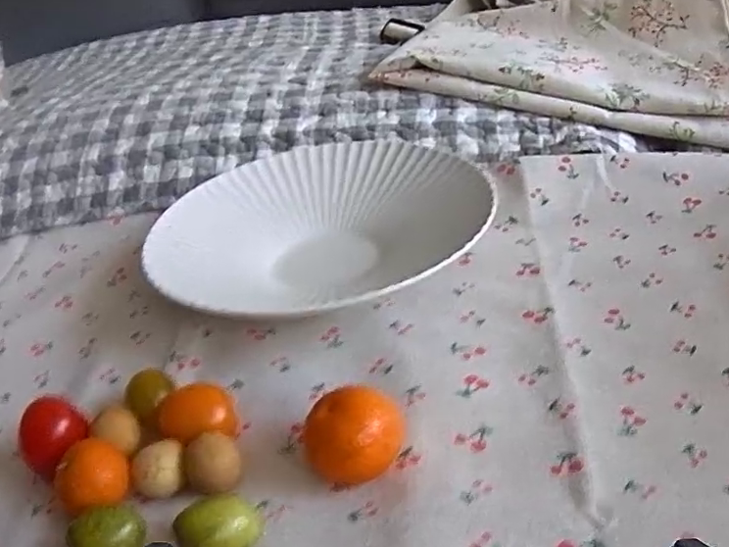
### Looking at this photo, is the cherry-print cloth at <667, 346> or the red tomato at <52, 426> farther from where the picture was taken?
cherry-print cloth

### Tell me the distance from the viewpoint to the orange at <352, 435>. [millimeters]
296

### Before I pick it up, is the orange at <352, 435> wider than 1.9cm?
yes

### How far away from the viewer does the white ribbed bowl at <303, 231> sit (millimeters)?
479

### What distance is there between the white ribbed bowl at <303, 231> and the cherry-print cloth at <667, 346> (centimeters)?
25.1

